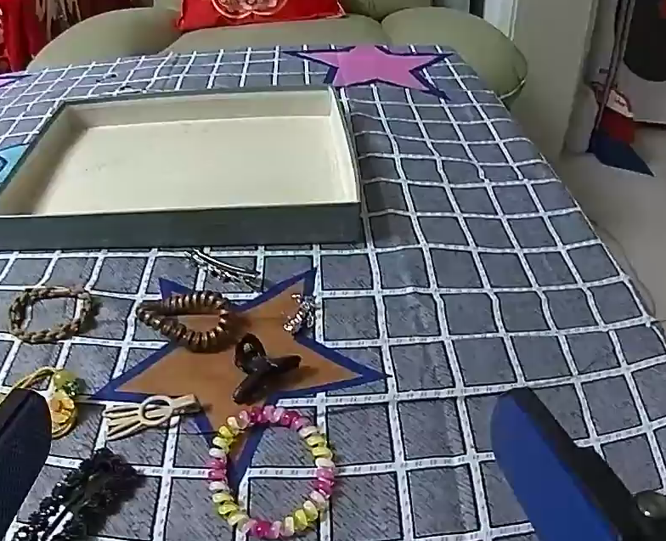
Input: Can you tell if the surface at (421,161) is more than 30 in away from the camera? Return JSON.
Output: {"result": false}
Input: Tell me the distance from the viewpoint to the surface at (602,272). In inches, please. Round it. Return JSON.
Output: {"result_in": 14}
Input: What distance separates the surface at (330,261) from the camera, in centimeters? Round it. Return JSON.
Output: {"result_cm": 37}
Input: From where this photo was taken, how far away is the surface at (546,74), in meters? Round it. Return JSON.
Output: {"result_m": 1.36}
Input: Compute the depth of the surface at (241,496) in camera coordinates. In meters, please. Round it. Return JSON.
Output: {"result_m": 0.24}
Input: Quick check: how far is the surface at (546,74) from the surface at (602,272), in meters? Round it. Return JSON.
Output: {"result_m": 1.22}
